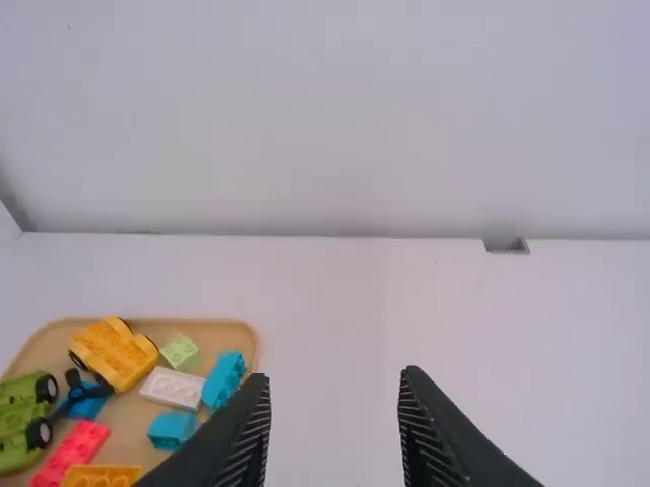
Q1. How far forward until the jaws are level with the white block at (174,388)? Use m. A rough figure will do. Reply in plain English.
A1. The remaining forward travel before the fingers are even with the white block at (174,388) is 0.23 m.

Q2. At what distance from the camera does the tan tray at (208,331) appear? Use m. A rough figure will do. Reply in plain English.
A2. The distance between the lens and the tan tray at (208,331) is 0.47 m.

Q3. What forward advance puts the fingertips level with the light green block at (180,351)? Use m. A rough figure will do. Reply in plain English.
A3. The light green block at (180,351) lies ahead of the gripper tips, along the gripper axis, by 0.27 m.

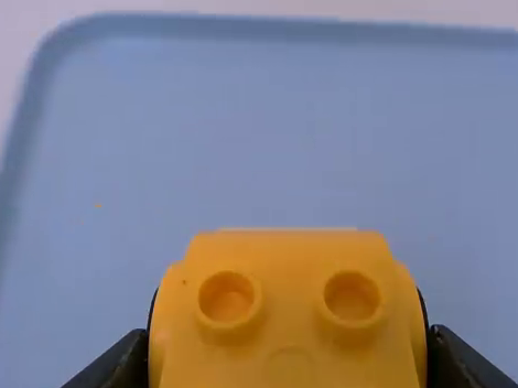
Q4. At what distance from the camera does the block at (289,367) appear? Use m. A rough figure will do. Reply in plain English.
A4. The distance between the lens and the block at (289,367) is 0.08 m.

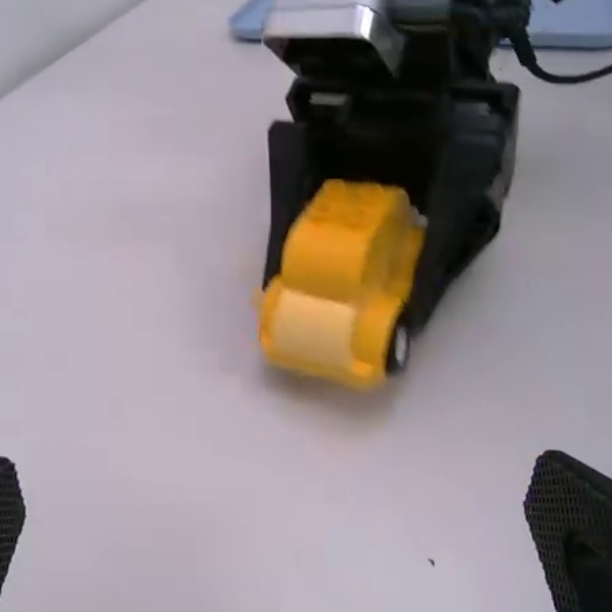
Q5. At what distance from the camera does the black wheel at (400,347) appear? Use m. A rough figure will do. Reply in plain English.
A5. The distance between the lens and the black wheel at (400,347) is 0.21 m.

